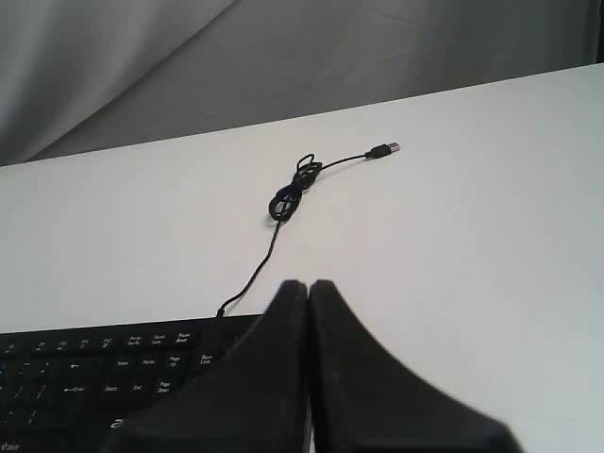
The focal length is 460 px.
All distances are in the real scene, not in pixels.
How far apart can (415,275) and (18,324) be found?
351 millimetres

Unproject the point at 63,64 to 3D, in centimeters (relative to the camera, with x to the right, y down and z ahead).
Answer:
(-53.5, -32.2, 105.6)

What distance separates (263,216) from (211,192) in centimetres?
10.0

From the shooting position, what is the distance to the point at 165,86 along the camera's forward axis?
1.08 metres

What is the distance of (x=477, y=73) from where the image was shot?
3.312ft

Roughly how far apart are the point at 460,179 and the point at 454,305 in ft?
0.54

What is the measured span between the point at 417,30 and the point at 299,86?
0.28 metres

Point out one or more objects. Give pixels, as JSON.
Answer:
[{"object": "cable", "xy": [283, 203]}]

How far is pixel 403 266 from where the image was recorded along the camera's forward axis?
1.224 ft

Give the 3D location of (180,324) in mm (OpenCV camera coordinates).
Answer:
(-87, 84, 338)

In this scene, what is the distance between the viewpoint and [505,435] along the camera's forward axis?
0.05 m

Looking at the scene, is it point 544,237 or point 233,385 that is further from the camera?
point 544,237

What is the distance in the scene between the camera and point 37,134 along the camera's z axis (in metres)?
1.16

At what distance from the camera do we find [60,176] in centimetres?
69.4

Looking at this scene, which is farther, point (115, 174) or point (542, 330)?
point (115, 174)

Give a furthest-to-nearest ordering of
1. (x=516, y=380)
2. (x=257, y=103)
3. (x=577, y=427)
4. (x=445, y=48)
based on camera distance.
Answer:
(x=257, y=103), (x=445, y=48), (x=516, y=380), (x=577, y=427)

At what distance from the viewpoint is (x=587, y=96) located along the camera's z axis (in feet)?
1.73

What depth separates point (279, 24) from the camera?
3.242ft
